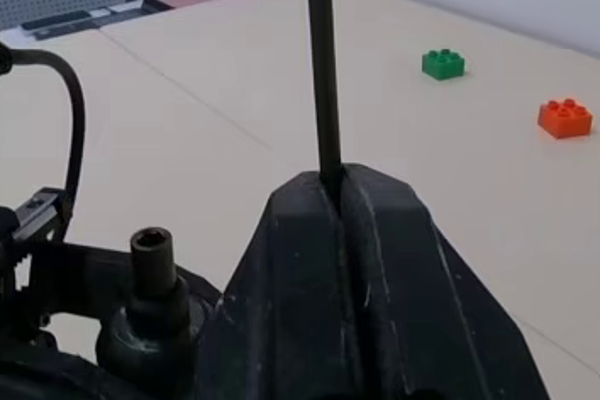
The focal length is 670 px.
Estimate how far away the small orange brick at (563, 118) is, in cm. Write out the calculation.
Real span ≈ 4.2 cm
Opposite edges: (538, 121), (591, 115)
Apparent span = sqrt((591 - 538)^2 + (121 - 115)^2) = 53 px
Distance = focal length * real span / apparent span = 670 * 4.2 / 53 = 53.1 cm
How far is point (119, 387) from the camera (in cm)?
16.0
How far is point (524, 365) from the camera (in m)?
0.062
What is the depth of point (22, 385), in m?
0.162
